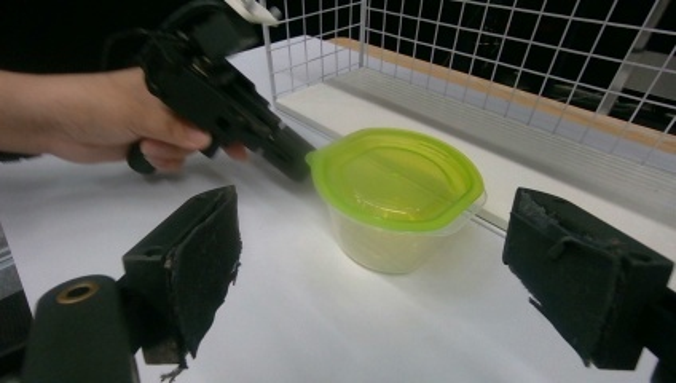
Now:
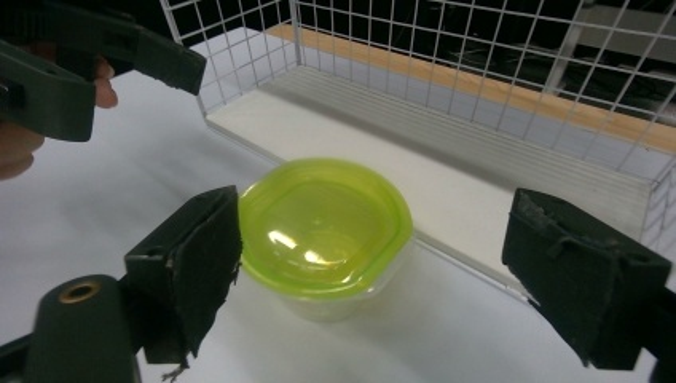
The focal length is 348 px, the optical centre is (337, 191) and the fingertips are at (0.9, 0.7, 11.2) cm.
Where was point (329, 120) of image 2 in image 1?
[391, 112]
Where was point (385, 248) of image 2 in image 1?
[457, 201]
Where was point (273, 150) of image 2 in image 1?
[338, 131]
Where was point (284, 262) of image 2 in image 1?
[363, 202]
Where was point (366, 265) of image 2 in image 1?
[439, 212]
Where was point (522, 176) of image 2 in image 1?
[581, 174]
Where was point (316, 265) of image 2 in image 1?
[390, 208]
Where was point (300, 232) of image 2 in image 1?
[375, 183]
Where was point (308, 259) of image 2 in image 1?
[383, 203]
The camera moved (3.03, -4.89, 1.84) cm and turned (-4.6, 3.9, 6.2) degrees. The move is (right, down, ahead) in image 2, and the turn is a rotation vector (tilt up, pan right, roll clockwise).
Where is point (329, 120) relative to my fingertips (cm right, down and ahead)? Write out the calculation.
Match in image 1: (391, 112)
Lens distortion: small
Without the rotation = (391, 112) rotated by (4.6, -3.9, -6.2) degrees = (357, 79)
Disparity in y = 79 − 120 = -41 px
Pixels from centre = 79 − 191 = -112 px
Depth = (focal length × move down − pixels from centre × move ahead) / disparity = (348 × (-4.89) − (-112) × 1.84) / (-41) = (-1701.72 − (-206.08)) / (-41) = -1495.64 / (-41) = 36.5 cm
Right of the camera = (x − centre x) × depth / focal length = (329 − 337) × 36.5 / 348 = -0.8 cm
Down from the camera = (y − centre y) × depth / focal length = (120 − 191) × 36.5 / 348 = -7.4 cm
Offset = (right, down, depth) − fingertips = (-0.8, -7.4, 36.5) − (0.9, 0.7, 11.2) = (-1.7, -8.1, 25.3) cm
Between the fingers? no
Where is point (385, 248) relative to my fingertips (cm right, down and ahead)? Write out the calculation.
Match in image 1: (457, 201)
Lens distortion: small
Without the rotation = (457, 201) rotated by (4.6, -3.9, -6.2) degrees = (430, 162)
Disparity in y = 162 − 248 = -86 px
Pixels from centre = 162 − 191 = -29 px
Depth = (focal length × move down − pixels from centre × move ahead) / disparity = (348 × (-4.89) − (-29) × 1.84) / (-86) = (-1701.72 − (-53.36)) / (-86) = -1648.36 / (-86) = 19.2 cm
Right of the camera = (x − centre x) × depth / focal length = (385 − 337) × 19.2 / 348 = 2.6 cm
Down from the camera = (y − centre y) × depth / focal length = (248 − 191) × 19.2 / 348 = 3.1 cm
Offset = (right, down, depth) − fingertips = (2.6, 3.1, 19.2) − (0.9, 0.7, 11.2) = (1.7, 2.4, 8.0) cm
Between the fingers? no
